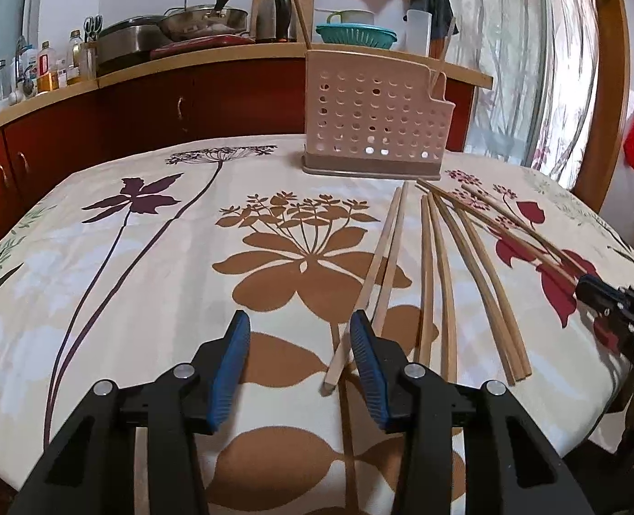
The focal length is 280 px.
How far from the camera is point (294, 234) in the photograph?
0.722 feet

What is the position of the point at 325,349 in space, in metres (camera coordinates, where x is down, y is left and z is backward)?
(0.047, -0.005, -0.139)

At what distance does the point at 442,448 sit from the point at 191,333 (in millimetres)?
131

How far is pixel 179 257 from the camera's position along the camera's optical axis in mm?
187

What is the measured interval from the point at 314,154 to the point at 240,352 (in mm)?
260

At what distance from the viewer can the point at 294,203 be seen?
261 mm

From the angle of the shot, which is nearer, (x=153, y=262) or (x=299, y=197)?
(x=153, y=262)

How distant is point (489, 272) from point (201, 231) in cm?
23.4

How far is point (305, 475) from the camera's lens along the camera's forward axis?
0.087 meters

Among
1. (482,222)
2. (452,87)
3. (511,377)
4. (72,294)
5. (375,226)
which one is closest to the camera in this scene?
(511,377)

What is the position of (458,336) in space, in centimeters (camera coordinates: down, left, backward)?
(4.7, -8.5, -14.7)

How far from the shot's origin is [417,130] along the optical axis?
29.6 centimetres

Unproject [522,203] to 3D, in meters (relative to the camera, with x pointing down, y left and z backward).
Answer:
(-0.072, -0.292, -0.314)

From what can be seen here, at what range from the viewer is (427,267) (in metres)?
0.193

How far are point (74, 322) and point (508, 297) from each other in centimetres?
30.1

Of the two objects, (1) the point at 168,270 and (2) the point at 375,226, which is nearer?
(1) the point at 168,270

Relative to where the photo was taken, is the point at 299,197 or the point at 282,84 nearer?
the point at 299,197

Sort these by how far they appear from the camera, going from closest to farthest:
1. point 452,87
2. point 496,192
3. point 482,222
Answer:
point 482,222 → point 496,192 → point 452,87

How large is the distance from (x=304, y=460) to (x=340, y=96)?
0.308 metres

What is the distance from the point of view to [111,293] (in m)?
0.152

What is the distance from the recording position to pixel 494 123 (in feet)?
3.845

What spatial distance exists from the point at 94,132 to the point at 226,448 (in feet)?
3.102

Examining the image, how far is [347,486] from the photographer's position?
8.4cm
